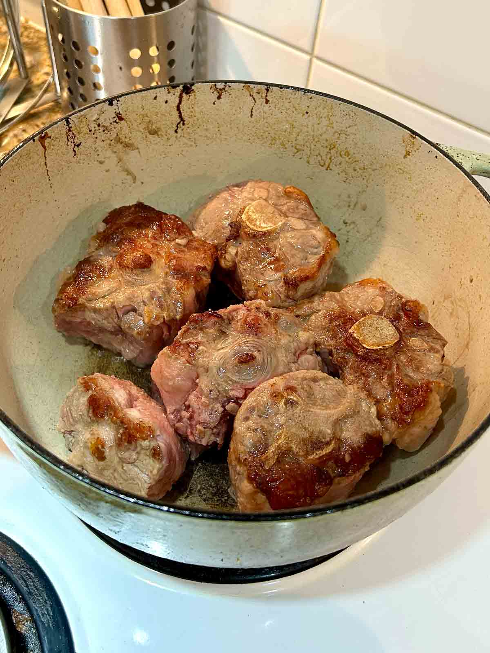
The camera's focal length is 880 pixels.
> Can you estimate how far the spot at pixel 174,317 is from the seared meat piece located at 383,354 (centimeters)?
Roughly 10.4 centimeters.
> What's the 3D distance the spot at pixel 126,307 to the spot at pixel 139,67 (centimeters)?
Roughly 17.8 centimeters.
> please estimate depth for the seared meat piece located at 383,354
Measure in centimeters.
Roughly 41.5 centimeters.
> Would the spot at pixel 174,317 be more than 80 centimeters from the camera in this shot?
No.
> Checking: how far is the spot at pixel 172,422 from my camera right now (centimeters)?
Roughly 40.9 centimeters.
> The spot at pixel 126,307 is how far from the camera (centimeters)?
Roughly 43.4 centimeters.
